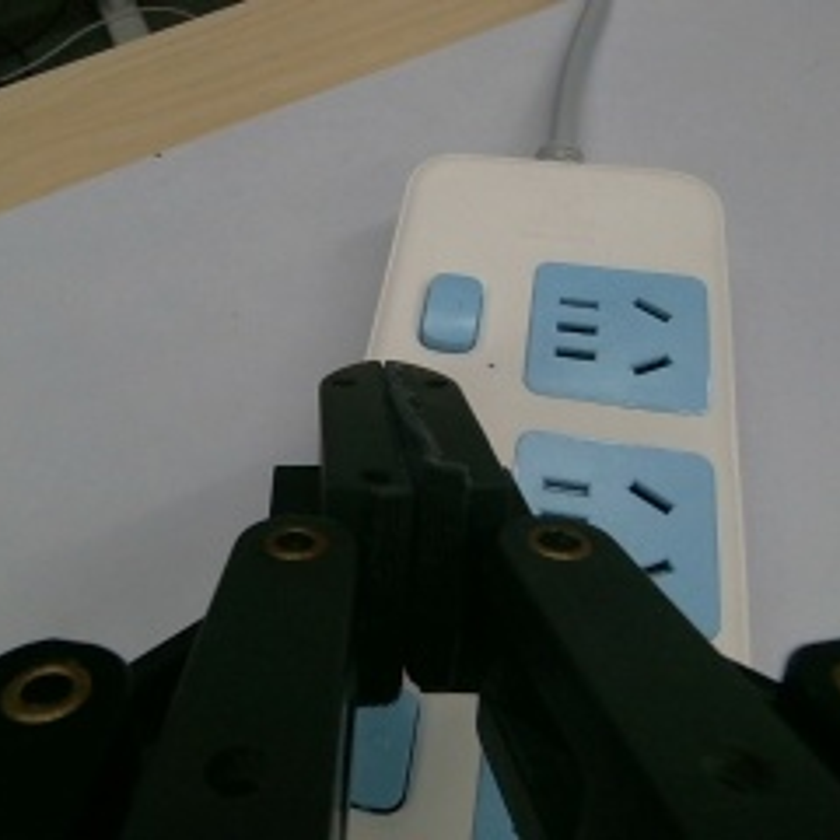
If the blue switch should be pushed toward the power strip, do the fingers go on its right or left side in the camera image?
left

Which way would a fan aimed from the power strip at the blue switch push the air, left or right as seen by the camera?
left

